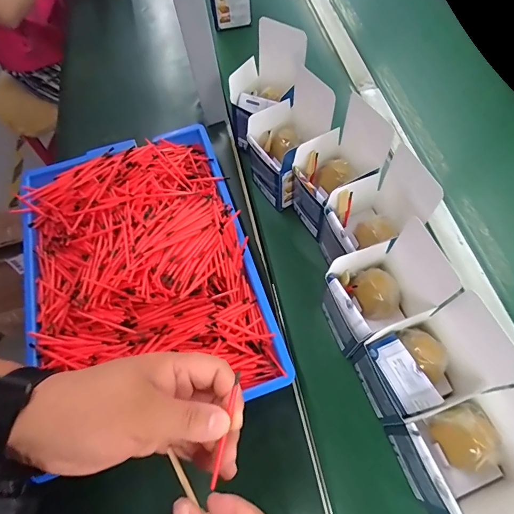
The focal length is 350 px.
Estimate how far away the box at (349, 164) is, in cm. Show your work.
Edges: (380, 115), (294, 210)
Actual size ~ 18.2 cm
Apparent size = sqrt((380 - 294)**2 + (210 - 115)**2) = 128 px
Distance = focal length * actual size / apparent size = 350 * 18.2 / 128 = 49.8 cm
